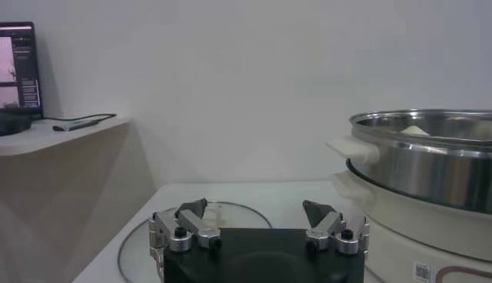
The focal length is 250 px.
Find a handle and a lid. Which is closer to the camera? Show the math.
Handle: at (354, 149), depth ≈ 32.9 cm
Lid: at (141, 271), depth ≈ 39.6 cm
Compare the depths: 32.9 < 39.6
Answer: handle
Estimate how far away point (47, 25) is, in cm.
67.9
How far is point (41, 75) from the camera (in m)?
0.706
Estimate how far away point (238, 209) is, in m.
0.574
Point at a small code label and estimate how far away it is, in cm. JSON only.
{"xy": [420, 268], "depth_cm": 28.9}
